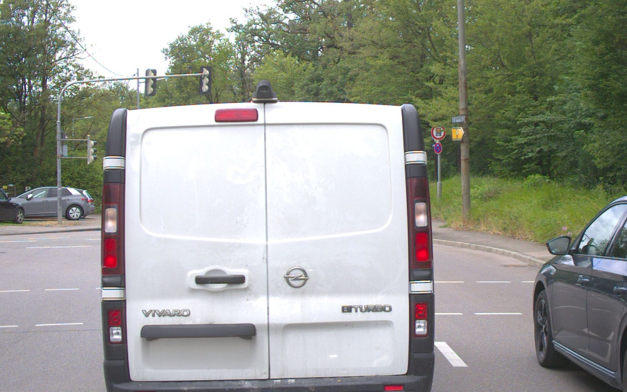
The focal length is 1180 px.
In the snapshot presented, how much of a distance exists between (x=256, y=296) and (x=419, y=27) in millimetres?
65901

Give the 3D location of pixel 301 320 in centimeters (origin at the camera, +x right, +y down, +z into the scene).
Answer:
(-6, 64, 608)

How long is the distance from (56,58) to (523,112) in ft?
104

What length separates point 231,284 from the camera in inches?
238

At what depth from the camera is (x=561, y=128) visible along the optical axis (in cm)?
3899

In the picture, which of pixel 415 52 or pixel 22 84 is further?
pixel 415 52

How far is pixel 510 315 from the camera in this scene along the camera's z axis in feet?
43.7

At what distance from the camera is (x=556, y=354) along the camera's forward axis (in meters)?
9.39

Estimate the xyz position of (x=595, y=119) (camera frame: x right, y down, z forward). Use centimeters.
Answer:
(827, -223, 3464)

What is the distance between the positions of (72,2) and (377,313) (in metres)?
59.2

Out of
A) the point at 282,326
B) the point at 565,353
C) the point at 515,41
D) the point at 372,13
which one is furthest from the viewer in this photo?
the point at 372,13

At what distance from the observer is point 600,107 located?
33880mm

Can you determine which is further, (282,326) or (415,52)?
(415,52)

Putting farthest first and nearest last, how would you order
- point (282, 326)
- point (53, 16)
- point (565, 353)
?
point (53, 16) > point (565, 353) > point (282, 326)

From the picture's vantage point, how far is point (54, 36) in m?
63.8

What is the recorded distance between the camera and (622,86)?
2973cm

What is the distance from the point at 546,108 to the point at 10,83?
33.7 m

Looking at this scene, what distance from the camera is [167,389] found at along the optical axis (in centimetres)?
611

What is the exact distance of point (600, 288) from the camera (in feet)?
26.1

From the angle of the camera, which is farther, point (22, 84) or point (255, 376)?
point (22, 84)

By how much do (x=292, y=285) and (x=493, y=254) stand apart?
59.1 ft

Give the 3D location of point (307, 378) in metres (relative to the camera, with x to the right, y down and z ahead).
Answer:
(-0.03, 0.94, 6.10)

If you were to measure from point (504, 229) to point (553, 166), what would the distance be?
1025 centimetres
